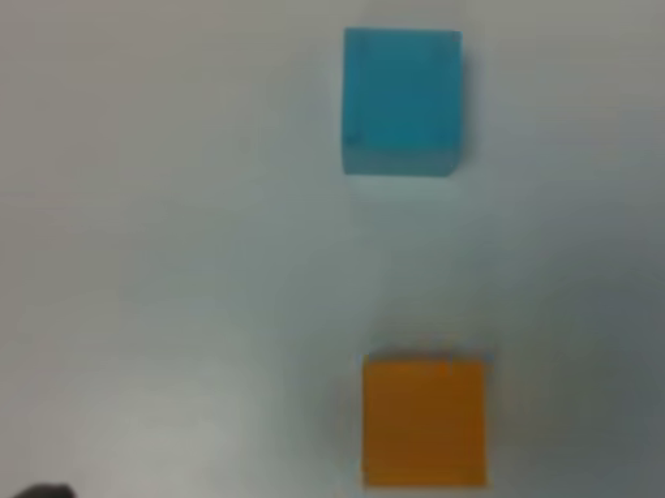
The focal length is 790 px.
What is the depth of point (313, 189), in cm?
29.4
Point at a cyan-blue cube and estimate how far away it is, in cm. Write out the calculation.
Location: (402, 99)
Opposite edges: (401, 174), (406, 30)
Span in pixels = √((406 - 401)² + (174 - 30)²) = 144 px
True span ≈ 4.9 cm
Distance from the camera = focal length · true span / span in pixels = 790 · 4.9 / 144 = 26.9 cm
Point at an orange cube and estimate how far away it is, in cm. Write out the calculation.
Location: (424, 420)
Opposite edges: (363, 420), (485, 420)
Span in pixels = 485 - 363 = 122 px
True span ≈ 3.9 cm
Distance from the camera = focal length · true span / span in pixels = 790 · 3.9 / 122 = 25.3 cm
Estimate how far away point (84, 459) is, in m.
0.280
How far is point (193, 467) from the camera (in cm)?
28.2
